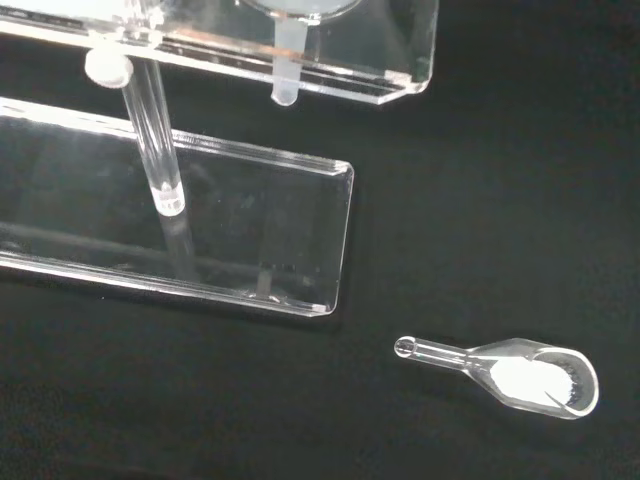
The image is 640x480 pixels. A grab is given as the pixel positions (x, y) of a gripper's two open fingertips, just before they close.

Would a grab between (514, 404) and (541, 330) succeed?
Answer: Yes

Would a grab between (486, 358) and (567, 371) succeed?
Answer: No

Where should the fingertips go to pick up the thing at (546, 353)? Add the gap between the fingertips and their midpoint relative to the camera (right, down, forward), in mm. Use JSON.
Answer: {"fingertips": [[521, 406], [533, 327]], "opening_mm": 44, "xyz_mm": [109, 67, 329]}

